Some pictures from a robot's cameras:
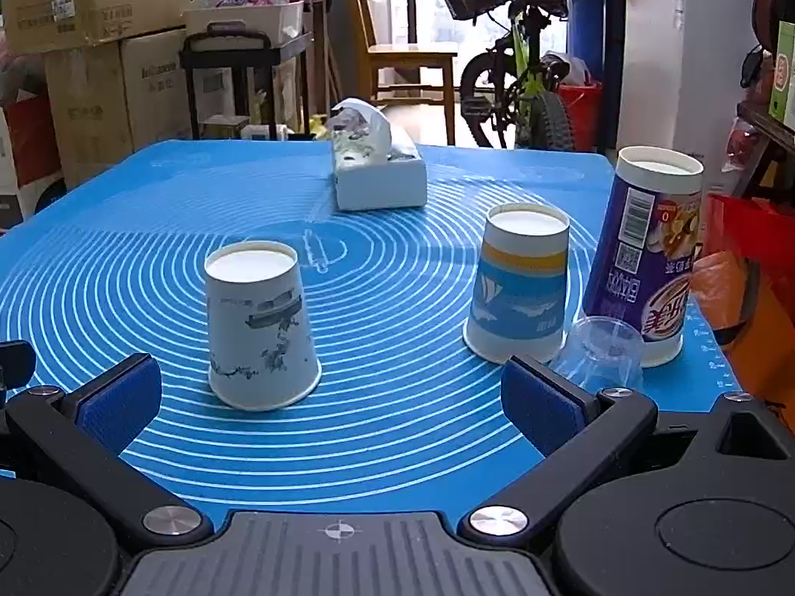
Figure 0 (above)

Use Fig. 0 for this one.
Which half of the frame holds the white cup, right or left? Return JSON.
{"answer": "left"}
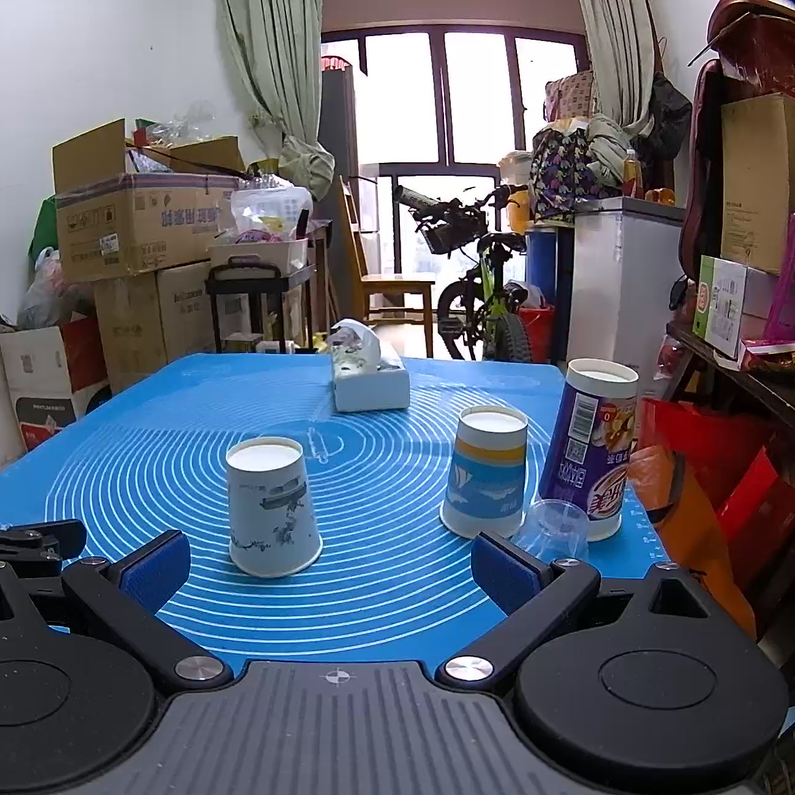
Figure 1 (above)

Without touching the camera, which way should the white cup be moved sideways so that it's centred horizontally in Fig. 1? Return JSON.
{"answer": "right"}
